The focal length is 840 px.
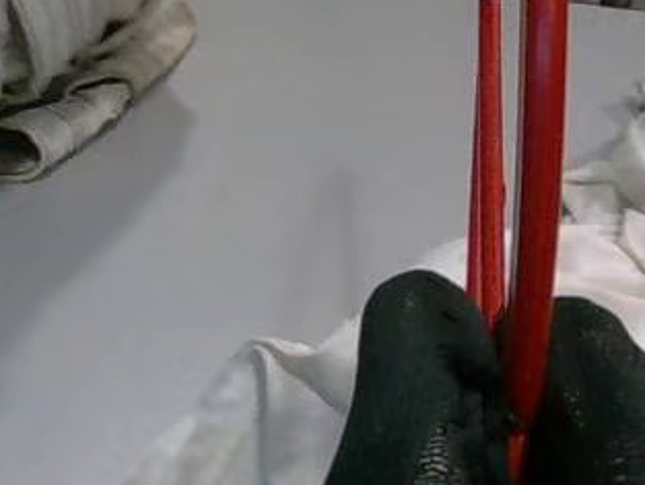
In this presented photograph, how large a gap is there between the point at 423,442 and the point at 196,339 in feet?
0.830

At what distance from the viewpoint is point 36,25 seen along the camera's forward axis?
372 mm

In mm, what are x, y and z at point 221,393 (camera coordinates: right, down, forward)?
(-26, 40, 229)

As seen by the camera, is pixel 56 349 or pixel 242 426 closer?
pixel 242 426

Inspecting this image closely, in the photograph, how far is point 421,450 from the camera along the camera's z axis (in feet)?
0.202

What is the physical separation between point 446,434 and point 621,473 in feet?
0.045

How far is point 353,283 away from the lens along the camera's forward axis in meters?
0.340

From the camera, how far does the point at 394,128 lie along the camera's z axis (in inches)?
18.87

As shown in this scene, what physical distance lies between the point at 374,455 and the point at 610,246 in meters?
0.259

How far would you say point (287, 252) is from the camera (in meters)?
0.360

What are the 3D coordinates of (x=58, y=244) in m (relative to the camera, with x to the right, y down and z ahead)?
(-0.108, 0.001, 0.363)

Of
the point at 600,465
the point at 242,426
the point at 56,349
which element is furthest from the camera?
the point at 56,349

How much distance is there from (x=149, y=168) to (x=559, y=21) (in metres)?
0.377

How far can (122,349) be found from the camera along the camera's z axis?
305mm

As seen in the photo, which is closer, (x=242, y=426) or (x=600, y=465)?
(x=600, y=465)

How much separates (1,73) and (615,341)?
0.346 m

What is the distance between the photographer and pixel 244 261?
1.163 feet

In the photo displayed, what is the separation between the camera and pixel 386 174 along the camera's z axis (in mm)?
428

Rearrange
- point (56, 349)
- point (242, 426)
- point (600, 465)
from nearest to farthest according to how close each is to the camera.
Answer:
1. point (600, 465)
2. point (242, 426)
3. point (56, 349)

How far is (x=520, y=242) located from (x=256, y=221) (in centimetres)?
31.4

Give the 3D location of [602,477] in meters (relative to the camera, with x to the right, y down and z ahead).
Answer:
(0.021, 0.018, 0.062)

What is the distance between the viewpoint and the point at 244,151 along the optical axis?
0.448 m
